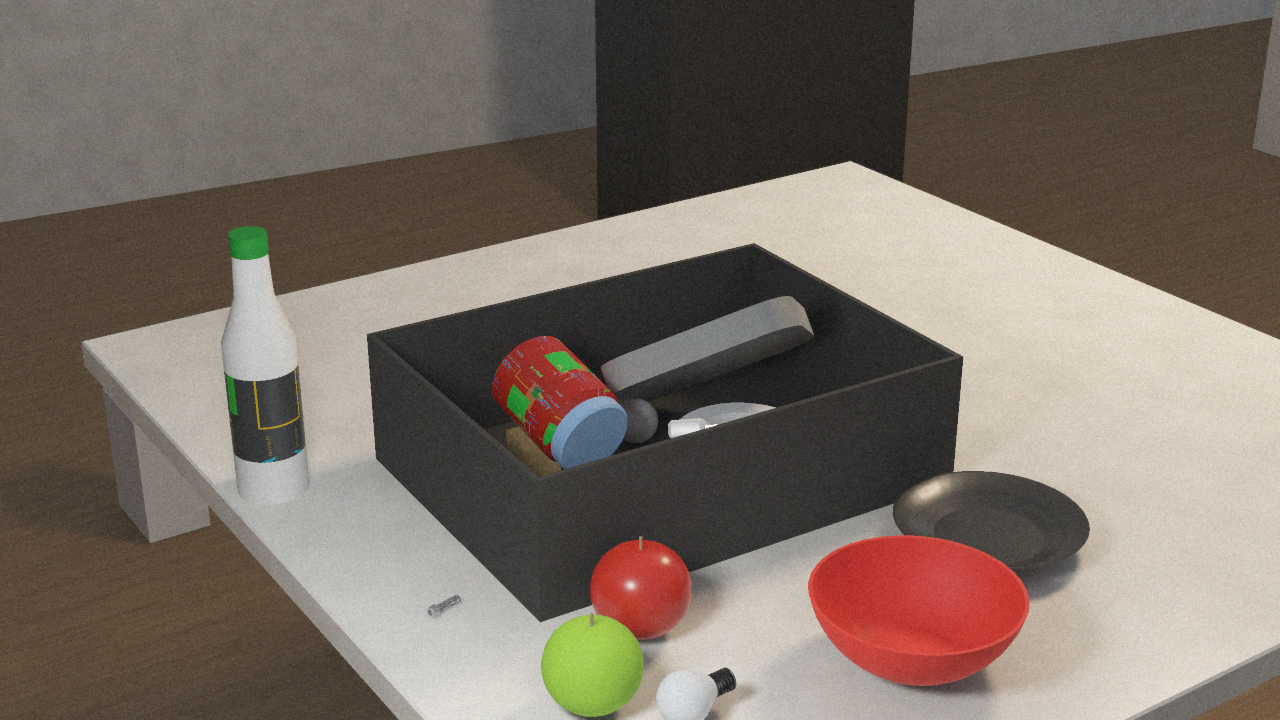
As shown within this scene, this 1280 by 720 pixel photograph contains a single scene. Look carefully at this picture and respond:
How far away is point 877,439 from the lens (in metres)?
1.423

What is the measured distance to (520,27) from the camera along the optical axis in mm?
4395

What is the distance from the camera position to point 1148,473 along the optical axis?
1.509 m

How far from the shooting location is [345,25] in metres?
4.176

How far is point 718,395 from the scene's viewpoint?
1640 millimetres

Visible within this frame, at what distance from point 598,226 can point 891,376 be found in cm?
70.9

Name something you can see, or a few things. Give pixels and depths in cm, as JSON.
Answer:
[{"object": "jar", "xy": [559, 402], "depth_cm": 142.0}, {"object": "tray", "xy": [709, 350], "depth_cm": 145.7}]

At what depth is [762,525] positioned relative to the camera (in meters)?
1.390

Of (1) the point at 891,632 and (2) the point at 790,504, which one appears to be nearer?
(1) the point at 891,632

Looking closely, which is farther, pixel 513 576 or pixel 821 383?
pixel 821 383

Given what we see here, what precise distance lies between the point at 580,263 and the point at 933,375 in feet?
2.000

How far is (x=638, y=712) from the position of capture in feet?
3.949

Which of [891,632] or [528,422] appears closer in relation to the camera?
[891,632]

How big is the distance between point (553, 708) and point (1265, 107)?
3.650 m

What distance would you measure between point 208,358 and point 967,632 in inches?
32.40

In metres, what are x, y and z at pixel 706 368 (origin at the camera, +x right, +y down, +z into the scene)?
(0.058, 0.007, 1.528)

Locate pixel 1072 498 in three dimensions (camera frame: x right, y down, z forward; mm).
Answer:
(363, 116, 1470)

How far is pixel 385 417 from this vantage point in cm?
149.0
